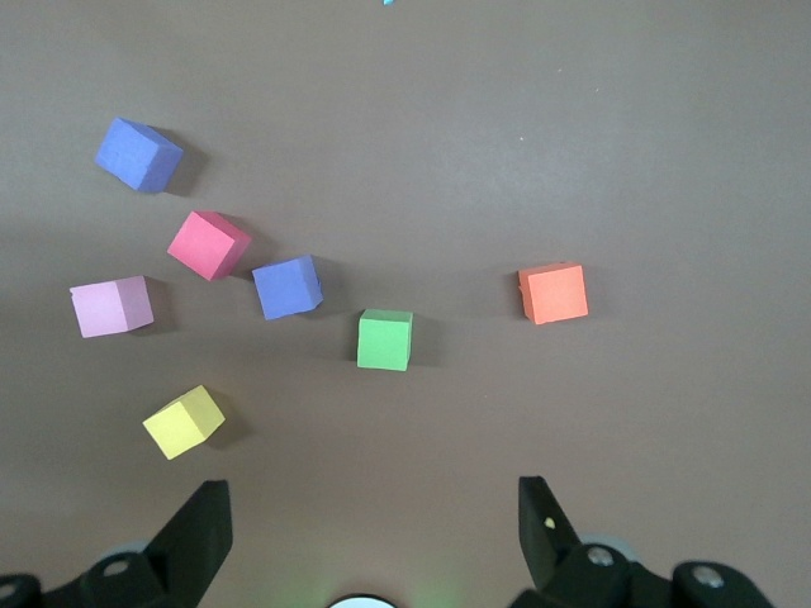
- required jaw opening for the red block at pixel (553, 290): 7 cm
